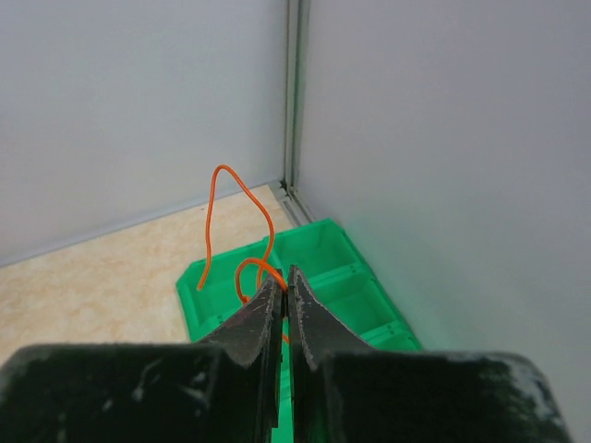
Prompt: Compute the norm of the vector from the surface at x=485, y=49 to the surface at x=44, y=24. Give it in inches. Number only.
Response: 21.3

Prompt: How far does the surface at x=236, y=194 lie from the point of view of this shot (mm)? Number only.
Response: 845

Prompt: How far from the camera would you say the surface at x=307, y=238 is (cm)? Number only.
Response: 71.0

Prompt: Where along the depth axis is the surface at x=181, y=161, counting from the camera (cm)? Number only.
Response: 73.3

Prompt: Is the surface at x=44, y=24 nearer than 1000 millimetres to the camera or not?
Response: Yes.

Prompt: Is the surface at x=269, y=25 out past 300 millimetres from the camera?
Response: Yes.

